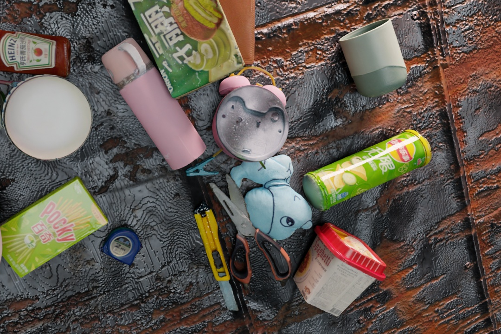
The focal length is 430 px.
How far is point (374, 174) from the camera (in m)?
0.70
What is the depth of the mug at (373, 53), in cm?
71.0
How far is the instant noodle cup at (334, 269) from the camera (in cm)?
74.7
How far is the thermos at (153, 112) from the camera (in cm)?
62.8
